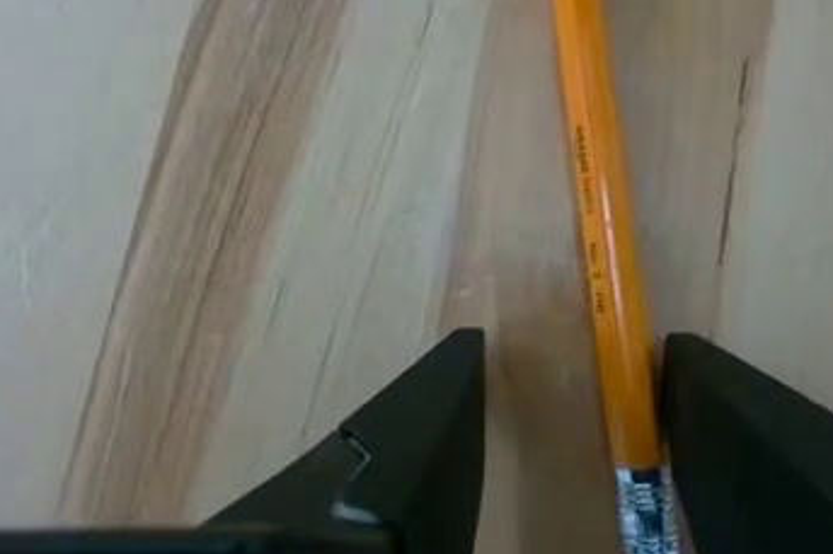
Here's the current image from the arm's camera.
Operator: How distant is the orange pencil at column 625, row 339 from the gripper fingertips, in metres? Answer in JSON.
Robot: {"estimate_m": 0.010}
